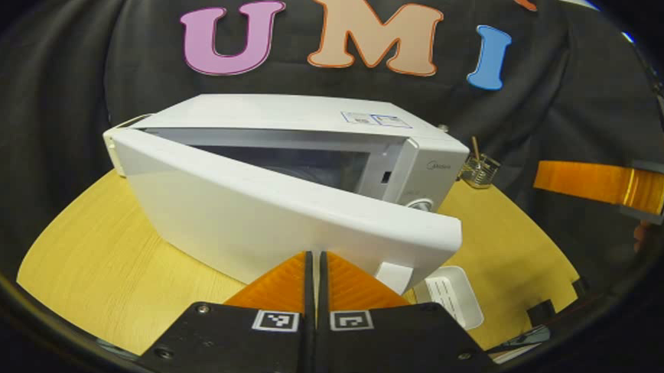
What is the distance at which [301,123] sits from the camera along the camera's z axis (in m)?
0.271

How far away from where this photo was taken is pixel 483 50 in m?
0.521

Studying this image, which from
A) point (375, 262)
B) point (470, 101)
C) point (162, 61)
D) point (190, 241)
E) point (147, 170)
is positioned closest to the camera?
point (375, 262)

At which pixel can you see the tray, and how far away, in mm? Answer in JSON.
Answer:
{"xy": [455, 294], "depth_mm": 309}

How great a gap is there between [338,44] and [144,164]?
22.72 inches

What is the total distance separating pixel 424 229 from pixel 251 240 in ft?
0.434

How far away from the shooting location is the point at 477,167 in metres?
0.639

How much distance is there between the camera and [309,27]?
51.1 cm

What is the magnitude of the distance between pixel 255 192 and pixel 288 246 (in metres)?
0.055

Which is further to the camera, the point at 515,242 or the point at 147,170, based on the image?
the point at 515,242

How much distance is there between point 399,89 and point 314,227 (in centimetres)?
63.7

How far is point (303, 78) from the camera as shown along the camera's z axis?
0.601 m

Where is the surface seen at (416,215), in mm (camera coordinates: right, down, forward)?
(51, 21, 141)

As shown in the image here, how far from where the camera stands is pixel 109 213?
35.8 centimetres

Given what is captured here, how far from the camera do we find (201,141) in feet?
0.818

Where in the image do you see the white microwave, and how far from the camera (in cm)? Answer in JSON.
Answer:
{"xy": [316, 118], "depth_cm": 29.0}

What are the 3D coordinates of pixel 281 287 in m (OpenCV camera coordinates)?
(-0.023, 0.054, 0.104)

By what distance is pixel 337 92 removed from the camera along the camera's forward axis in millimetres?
631

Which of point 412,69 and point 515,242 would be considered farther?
point 412,69
